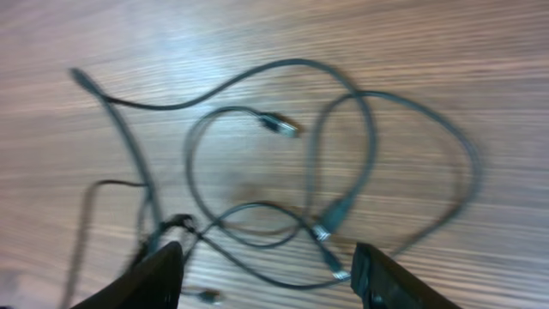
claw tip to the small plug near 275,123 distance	0.150 m
